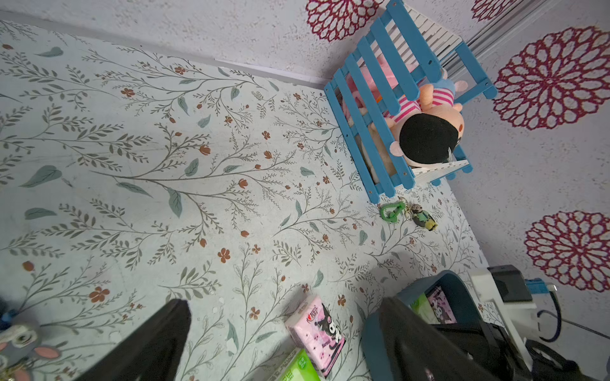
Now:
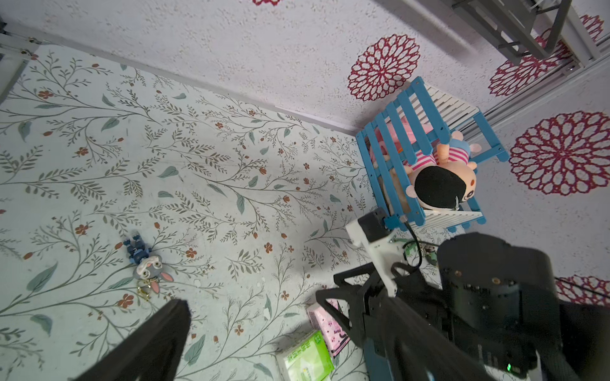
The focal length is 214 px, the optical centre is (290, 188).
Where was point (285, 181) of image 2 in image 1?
[238, 160]
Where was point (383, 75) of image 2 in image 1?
[350, 1]
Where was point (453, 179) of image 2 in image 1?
[444, 126]
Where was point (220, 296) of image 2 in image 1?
hidden
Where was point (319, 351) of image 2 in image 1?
[305, 378]
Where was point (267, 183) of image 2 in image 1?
[213, 166]
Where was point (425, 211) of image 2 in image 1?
[414, 171]
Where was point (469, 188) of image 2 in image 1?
[459, 134]
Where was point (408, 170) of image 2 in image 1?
[390, 123]
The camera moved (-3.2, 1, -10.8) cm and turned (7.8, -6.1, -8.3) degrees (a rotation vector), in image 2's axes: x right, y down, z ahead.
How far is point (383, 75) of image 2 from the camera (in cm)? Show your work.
Same point in image 1: (350, 1)
Lens distortion: small, but non-square pixels can throw off triangulation
Estimated depth ≈ 55.5 cm
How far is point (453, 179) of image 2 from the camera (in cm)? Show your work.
Same point in image 1: (444, 126)
Lens distortion: small
Corrected for the turn = (444, 126) rotated by (-7.8, 6.1, 8.3) degrees = (483, 178)
Shift in x = 483 - 453 = 30 px
Pixels from centre = 483 - 290 = 193 px
Depth = (focal length · move right - pixels from centre · move ahead) / shift = (214 · (-3.2) - 193 · (-10.8)) / 30 = (-684.8 - (-2084.4)) / 30 = 1399.6 / 30 = 46.7 cm
